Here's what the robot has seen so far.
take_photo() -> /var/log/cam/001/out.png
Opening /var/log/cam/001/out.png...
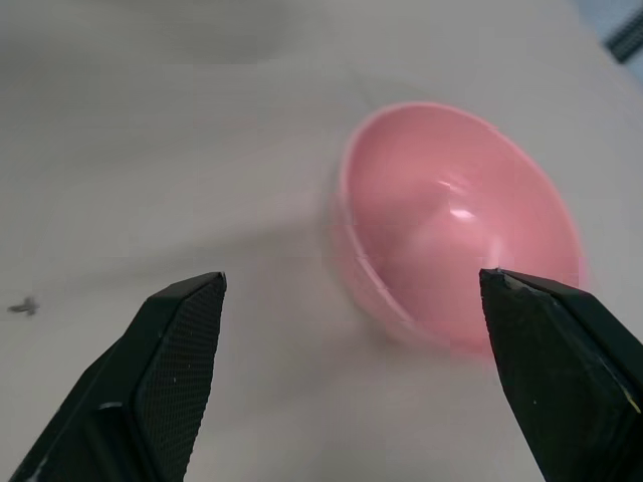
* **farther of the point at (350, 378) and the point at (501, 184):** The point at (501, 184).
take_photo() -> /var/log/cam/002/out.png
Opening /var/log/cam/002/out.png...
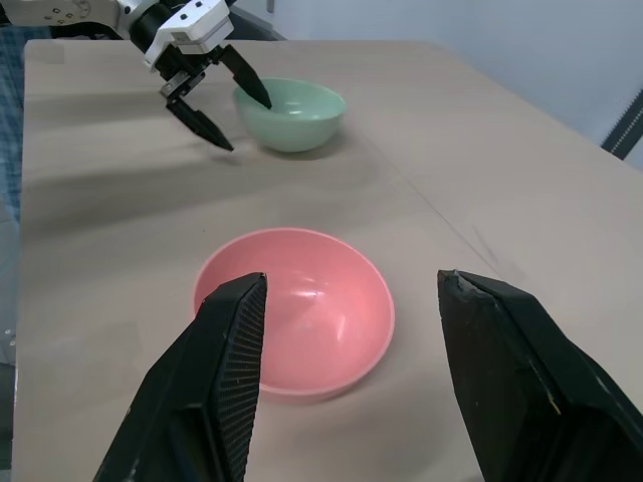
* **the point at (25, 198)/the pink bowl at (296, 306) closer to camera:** The pink bowl at (296, 306).
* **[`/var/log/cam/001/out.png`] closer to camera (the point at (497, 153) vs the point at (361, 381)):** The point at (361, 381).
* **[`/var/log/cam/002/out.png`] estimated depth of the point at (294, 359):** 10.9 in.
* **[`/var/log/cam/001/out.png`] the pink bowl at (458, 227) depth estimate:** 9.9 in.
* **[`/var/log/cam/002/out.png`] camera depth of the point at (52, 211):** 13.9 in.
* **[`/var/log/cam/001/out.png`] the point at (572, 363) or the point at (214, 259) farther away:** The point at (214, 259).
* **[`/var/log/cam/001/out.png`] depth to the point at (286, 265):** 8.2 in.
